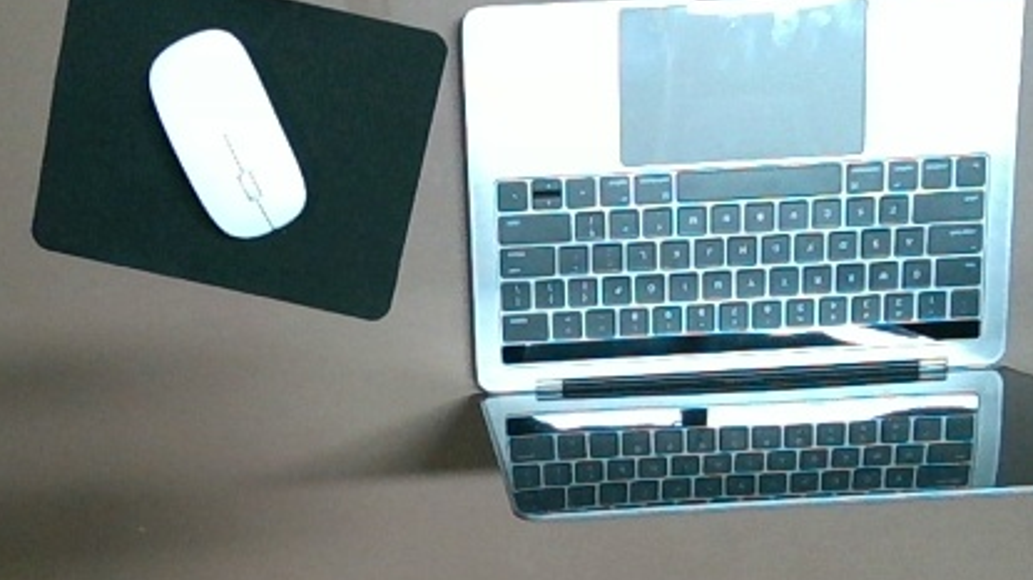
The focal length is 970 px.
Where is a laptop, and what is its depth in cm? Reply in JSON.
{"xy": [745, 200], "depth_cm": 53.3}
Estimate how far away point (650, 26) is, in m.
0.517
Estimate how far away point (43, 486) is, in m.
0.566
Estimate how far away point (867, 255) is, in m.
0.538
